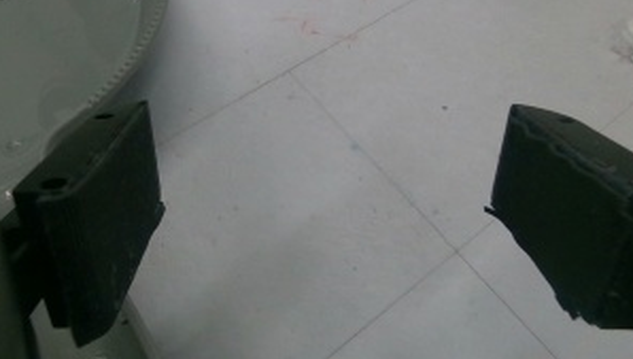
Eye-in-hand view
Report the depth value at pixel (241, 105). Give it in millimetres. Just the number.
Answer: 174
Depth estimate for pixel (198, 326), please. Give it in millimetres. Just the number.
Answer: 136
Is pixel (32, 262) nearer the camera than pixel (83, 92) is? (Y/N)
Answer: Y
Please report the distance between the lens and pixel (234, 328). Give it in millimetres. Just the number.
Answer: 137
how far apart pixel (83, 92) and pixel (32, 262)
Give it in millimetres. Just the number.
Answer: 121
